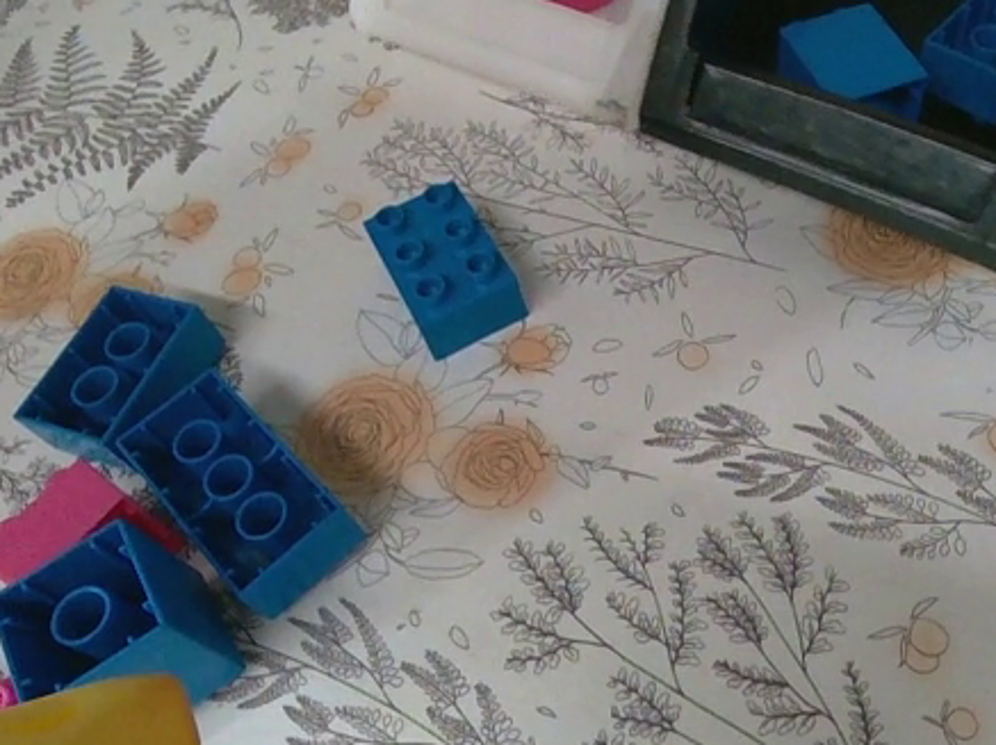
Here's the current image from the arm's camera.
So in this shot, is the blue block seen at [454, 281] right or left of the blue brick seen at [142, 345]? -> Right
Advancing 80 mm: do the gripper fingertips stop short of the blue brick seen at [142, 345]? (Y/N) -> Y
